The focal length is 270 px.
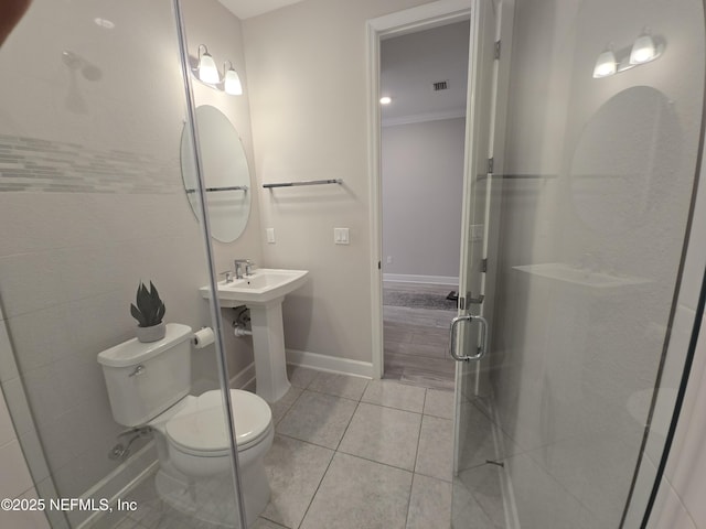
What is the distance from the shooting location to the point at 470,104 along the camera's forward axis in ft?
3.45

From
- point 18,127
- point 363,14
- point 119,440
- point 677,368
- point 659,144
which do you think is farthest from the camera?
point 363,14

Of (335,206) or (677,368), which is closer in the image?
(677,368)

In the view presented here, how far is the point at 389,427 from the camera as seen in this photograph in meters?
1.65

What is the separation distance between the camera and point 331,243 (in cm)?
201

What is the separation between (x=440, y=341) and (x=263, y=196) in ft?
6.98

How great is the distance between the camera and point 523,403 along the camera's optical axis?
3.52 ft

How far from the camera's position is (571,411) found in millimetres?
673

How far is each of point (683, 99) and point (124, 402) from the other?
1.57 metres

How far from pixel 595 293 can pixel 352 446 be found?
1435 mm

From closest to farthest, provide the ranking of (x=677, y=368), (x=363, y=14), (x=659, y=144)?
(x=677, y=368) → (x=659, y=144) → (x=363, y=14)

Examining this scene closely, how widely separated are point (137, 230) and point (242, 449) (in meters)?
0.93

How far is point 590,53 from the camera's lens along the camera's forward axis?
2.06ft

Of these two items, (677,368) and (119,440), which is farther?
(119,440)

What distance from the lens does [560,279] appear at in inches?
31.3

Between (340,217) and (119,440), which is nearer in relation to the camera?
(119,440)

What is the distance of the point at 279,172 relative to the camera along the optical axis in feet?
6.67

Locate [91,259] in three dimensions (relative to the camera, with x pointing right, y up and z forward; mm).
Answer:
(-858, 16, 872)

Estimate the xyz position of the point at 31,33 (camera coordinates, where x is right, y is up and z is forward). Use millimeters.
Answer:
(-937, 674, 775)

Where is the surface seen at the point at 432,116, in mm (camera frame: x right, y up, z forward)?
(1199, 2224, 3988)

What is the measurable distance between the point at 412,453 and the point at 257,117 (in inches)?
96.4

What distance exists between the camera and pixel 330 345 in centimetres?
218

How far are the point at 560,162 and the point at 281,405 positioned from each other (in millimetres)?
2006
